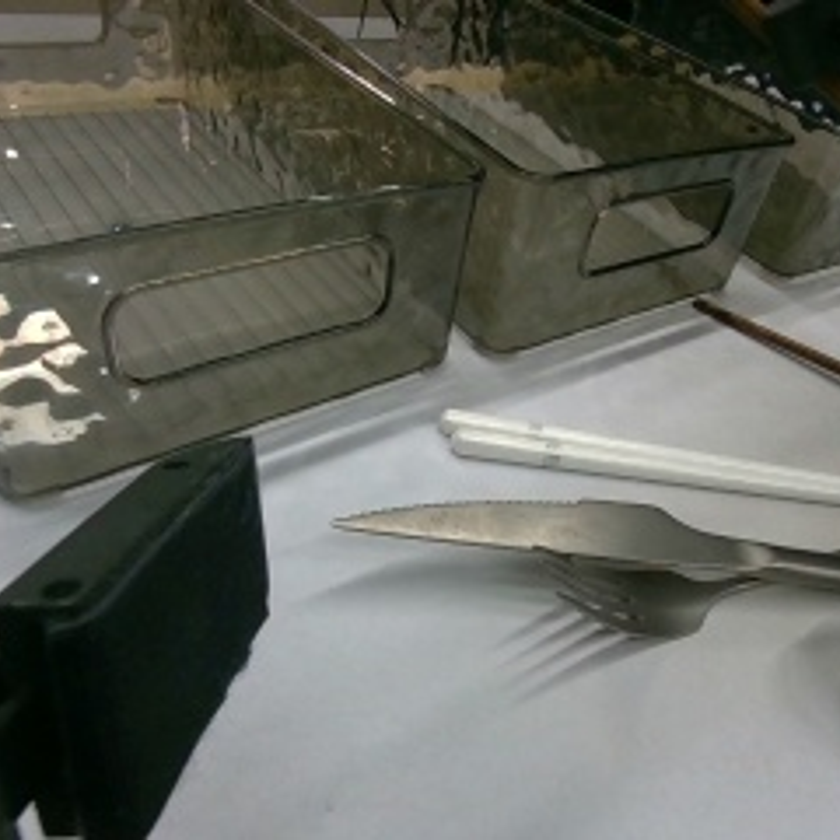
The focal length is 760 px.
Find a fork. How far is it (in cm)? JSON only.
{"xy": [642, 603], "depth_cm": 21.7}
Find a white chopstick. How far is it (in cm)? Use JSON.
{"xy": [488, 439], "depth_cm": 25.5}
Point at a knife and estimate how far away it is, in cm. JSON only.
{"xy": [628, 533], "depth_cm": 21.8}
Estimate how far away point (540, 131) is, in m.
0.462
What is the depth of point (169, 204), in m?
0.328
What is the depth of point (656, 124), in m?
0.394
